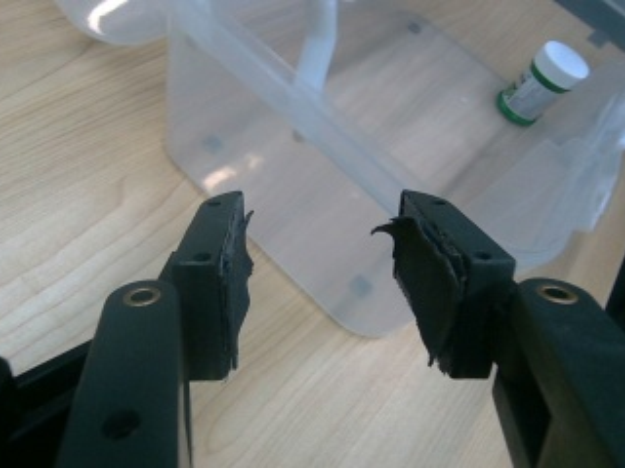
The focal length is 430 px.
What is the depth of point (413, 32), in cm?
38.6
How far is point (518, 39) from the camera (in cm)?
44.3
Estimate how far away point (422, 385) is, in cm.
21.8
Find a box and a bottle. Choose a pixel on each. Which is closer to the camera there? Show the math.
Box: at (297, 100), depth ≈ 14.6 cm
Bottle: at (559, 69), depth ≈ 31.5 cm
Compare the depths: 14.6 < 31.5
Closer: box
